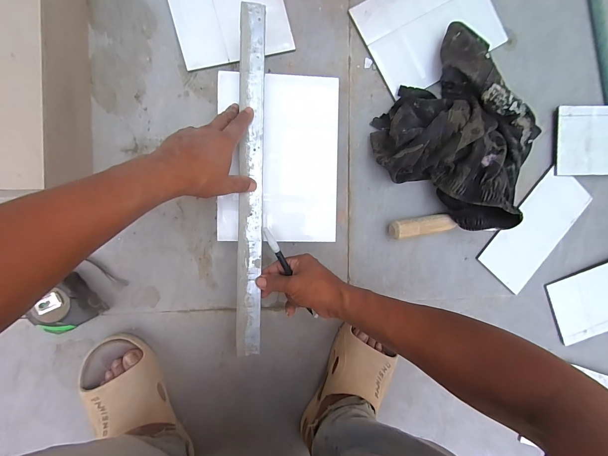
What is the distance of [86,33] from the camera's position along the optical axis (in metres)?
0.44

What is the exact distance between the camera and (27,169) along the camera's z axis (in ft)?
1.15

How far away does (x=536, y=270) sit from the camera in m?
0.55

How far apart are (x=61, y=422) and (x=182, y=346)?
0.21 m

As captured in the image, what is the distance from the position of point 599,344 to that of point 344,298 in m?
0.61

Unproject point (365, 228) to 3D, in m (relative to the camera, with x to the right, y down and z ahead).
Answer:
(0.112, 0.001, 0.519)

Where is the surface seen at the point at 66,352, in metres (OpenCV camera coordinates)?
(-0.380, 0.199, 0.458)

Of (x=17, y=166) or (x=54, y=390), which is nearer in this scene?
(x=17, y=166)

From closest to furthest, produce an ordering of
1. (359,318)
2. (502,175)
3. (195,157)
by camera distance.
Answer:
(195,157) < (359,318) < (502,175)

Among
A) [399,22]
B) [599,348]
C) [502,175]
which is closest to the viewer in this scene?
[502,175]

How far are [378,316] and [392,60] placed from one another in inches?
17.22

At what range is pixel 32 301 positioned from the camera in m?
0.22

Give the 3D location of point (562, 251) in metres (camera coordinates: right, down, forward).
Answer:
(0.511, 0.047, 0.566)

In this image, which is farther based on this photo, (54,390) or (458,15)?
(458,15)

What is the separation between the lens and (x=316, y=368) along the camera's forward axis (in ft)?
1.69

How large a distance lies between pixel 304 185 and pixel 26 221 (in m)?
0.32

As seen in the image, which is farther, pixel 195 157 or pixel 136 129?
pixel 136 129

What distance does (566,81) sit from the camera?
1.823ft

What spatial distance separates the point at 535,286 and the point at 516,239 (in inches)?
4.17

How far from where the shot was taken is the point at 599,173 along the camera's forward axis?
21.13 inches

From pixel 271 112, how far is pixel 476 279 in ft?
1.58

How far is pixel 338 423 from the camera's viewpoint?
1.292 ft

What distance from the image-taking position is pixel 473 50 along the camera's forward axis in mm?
460
